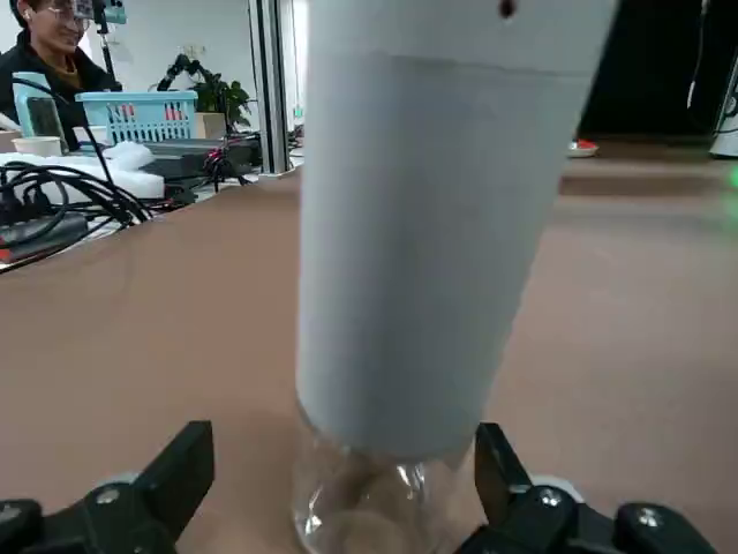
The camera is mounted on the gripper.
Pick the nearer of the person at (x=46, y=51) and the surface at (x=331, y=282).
The surface at (x=331, y=282).
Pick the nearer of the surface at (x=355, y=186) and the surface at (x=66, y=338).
The surface at (x=355, y=186).
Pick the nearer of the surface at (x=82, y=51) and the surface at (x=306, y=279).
The surface at (x=306, y=279).
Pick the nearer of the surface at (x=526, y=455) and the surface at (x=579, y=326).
The surface at (x=526, y=455).
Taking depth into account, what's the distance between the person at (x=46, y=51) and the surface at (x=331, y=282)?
182.2 centimetres.
